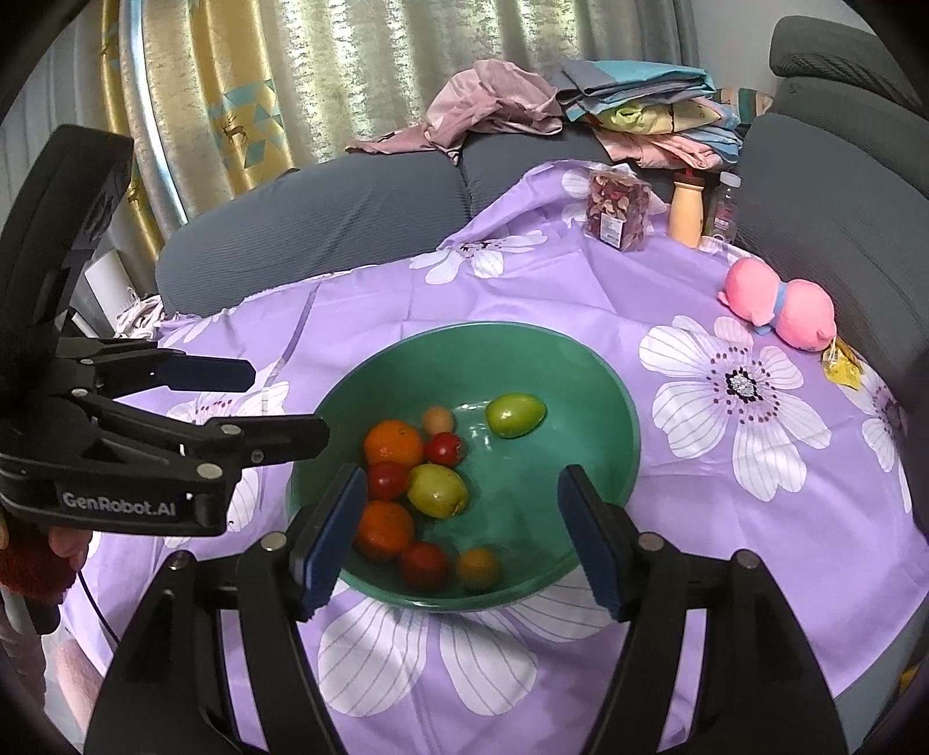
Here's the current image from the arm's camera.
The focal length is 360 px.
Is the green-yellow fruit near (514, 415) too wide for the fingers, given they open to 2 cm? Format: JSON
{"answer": true}
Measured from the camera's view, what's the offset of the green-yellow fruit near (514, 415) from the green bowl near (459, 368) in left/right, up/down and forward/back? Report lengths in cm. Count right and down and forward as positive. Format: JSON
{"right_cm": 4.1, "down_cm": 3.5, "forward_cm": -2.1}
